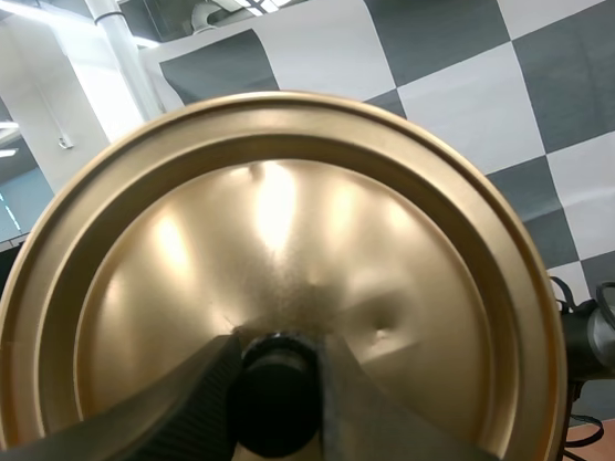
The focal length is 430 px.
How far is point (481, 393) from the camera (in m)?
0.15
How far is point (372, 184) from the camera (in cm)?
15.3
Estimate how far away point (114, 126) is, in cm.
378.2
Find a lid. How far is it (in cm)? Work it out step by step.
Location: (260, 213)
Opposite edges: (18, 256), (555, 311)
Size in the image = sqrt((555 - 18)^2 + (311 - 256)^2) = 540 px
Real size ≈ 18.0 cm
Depth = focal length * real size / size in the image = 430 * 18.0 / 540 = 14.3 cm
